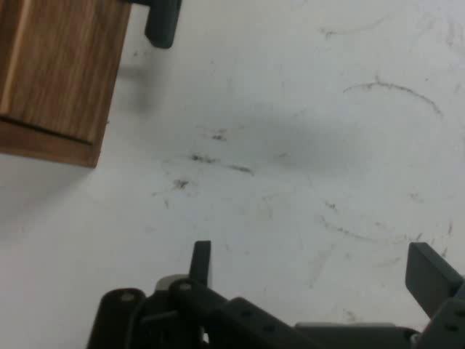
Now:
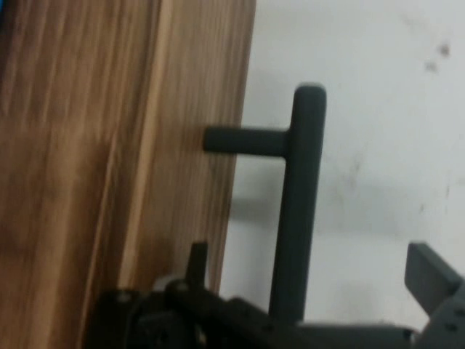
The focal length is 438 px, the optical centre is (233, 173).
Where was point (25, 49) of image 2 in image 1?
out of view
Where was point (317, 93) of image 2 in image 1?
out of view
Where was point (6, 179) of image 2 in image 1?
out of view
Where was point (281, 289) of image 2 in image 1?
out of view
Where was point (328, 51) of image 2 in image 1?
out of view
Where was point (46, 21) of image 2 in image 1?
out of view
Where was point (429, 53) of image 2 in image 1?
out of view
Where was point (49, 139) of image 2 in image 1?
out of view
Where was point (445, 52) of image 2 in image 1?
out of view
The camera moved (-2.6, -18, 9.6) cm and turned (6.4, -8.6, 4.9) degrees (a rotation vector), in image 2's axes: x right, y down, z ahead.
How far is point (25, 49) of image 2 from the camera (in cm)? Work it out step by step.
Match in image 1: out of view, so can't triangulate
Depth ≈ 15.9 cm
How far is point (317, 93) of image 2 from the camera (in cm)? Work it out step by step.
Match in image 1: out of view, so can't triangulate
Depth ≈ 20.0 cm
